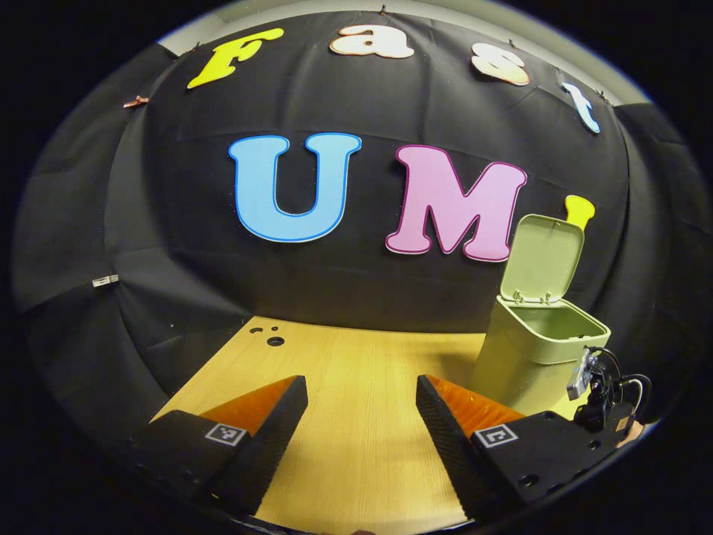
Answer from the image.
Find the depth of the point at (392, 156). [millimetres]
487 millimeters
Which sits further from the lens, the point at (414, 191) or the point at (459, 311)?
the point at (459, 311)
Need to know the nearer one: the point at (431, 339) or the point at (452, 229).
the point at (452, 229)
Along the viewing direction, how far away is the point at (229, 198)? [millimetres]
526 millimeters
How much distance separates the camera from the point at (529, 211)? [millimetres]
521 millimeters
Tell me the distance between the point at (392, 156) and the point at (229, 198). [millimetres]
419 millimeters
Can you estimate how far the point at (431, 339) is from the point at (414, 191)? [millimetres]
499 millimeters
